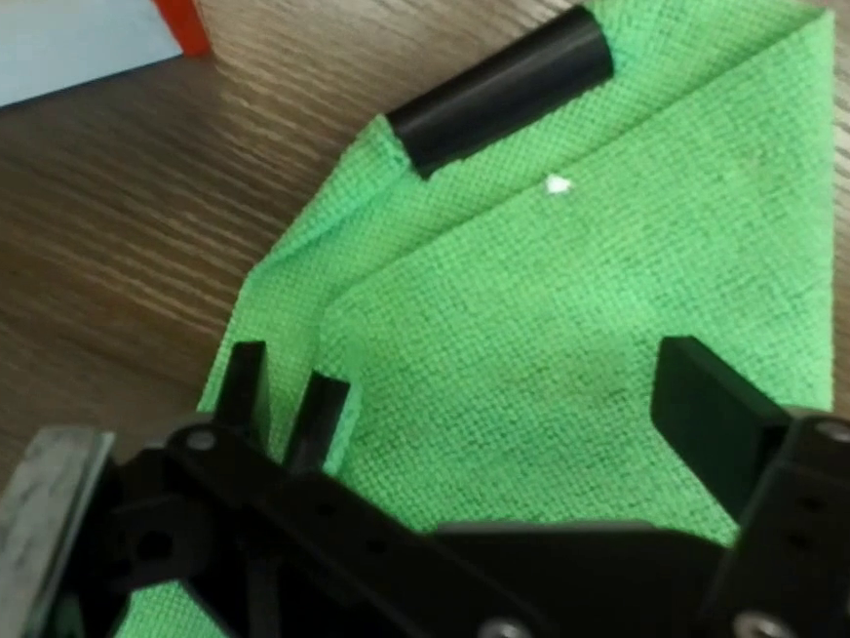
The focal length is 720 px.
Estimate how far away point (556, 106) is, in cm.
17.3
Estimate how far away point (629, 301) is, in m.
0.18
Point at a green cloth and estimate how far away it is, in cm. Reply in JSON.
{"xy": [476, 293], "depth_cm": 17.9}
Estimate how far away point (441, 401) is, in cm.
18.2
